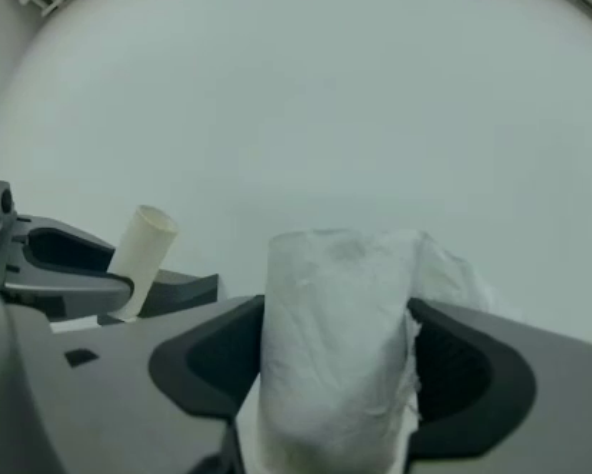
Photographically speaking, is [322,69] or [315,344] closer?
[315,344]

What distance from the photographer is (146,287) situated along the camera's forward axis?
0.186 meters

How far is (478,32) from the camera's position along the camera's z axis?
0.224 m

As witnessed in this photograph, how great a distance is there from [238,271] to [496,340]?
282 mm

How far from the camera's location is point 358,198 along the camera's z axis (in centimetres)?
27.1

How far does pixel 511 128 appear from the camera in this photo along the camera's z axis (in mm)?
236

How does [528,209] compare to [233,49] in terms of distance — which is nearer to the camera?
[528,209]

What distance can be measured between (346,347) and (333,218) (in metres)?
0.196

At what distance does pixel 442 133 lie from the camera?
254 millimetres

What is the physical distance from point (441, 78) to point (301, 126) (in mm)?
268

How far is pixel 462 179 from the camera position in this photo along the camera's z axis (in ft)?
0.824

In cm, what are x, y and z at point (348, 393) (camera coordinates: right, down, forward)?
(2.2, 7.4, 9.3)

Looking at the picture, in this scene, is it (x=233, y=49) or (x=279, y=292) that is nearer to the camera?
(x=279, y=292)

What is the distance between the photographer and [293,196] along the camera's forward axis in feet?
0.928

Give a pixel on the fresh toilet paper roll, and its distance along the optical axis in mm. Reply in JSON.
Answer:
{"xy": [338, 320], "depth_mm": 98}

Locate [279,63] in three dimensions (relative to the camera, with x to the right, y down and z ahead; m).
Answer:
(-0.038, -0.285, 0.291)

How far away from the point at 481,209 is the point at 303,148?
28.1 centimetres

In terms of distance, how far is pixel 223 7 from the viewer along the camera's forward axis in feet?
1.035
